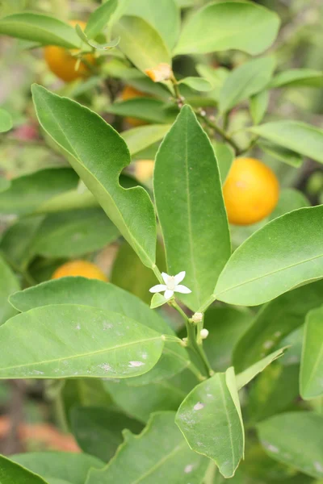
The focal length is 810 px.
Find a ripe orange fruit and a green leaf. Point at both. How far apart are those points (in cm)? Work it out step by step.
Ripe orange fruit: pixel (249, 191), depth ≈ 39.1 cm
Green leaf: pixel (190, 207), depth ≈ 31.4 cm
Difference across the image ≈ 3.3 cm
Depth difference = 39.1 − 31.4 = 7.7 cm
Total distance = √(difference across the image² + depth difference²) = √(3.3² + 7.7²) = 8.4 cm
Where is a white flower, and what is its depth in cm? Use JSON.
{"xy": [171, 285], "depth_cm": 29.5}
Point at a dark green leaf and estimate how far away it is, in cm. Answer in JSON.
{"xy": [95, 163], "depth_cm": 29.4}
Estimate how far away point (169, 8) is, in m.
0.382
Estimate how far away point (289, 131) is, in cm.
37.4
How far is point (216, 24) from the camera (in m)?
0.390
